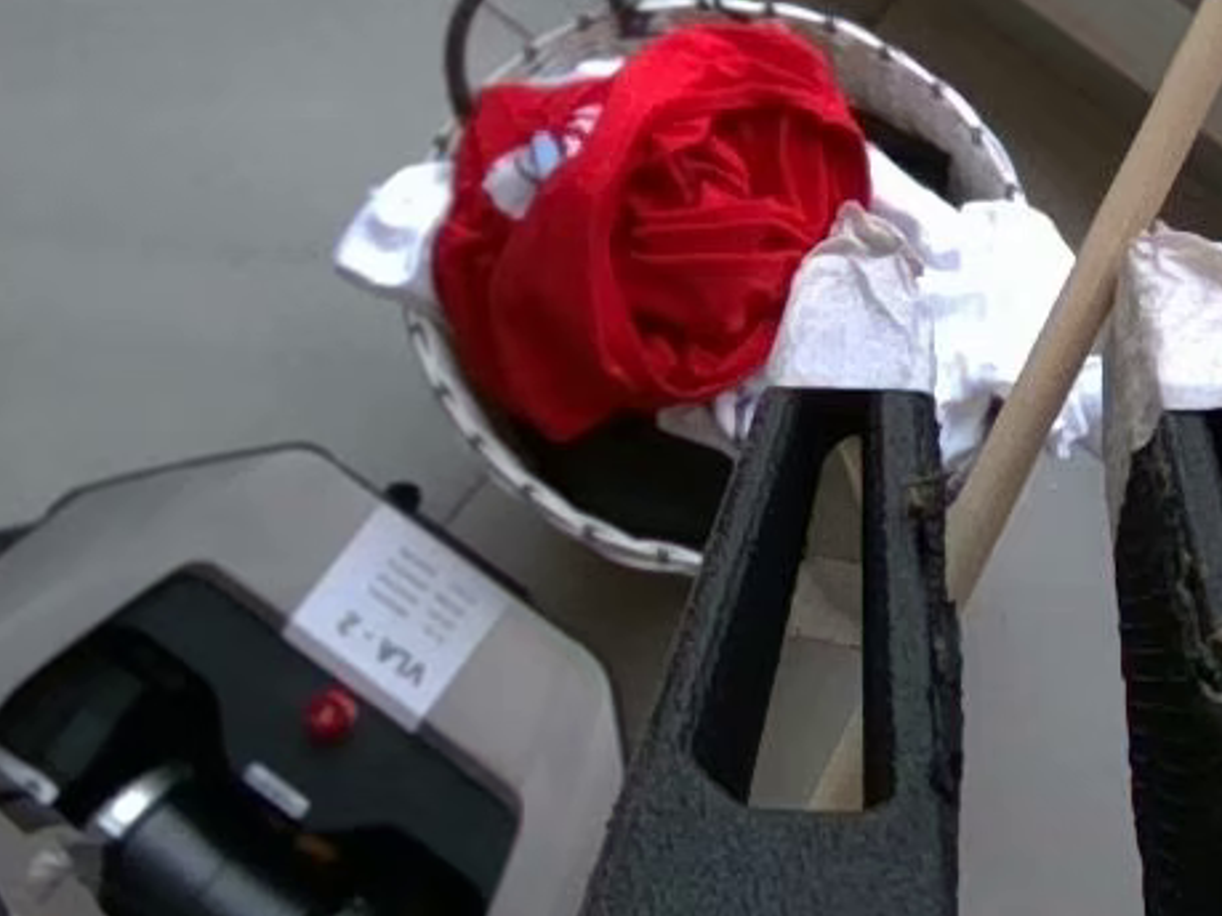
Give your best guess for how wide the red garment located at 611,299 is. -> 17.9 centimeters.
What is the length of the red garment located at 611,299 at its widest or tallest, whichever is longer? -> 25.4 centimeters.
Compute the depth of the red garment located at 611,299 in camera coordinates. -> 92.0 centimeters.
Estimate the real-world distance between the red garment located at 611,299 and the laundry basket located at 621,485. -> 13.6 centimeters.
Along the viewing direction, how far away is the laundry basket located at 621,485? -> 100.7 centimeters.
